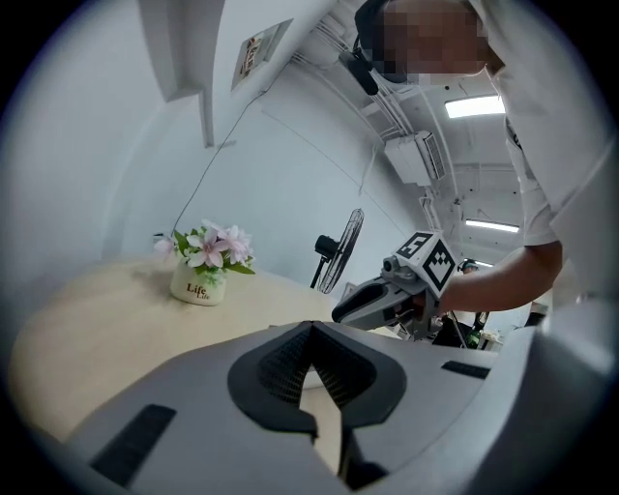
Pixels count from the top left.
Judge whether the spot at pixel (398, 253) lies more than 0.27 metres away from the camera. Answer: No.
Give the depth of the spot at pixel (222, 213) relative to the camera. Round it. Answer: 1.3 metres.
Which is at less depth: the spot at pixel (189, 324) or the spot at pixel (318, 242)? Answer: The spot at pixel (189, 324).
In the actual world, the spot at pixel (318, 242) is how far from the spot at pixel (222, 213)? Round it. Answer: 1.0 metres.
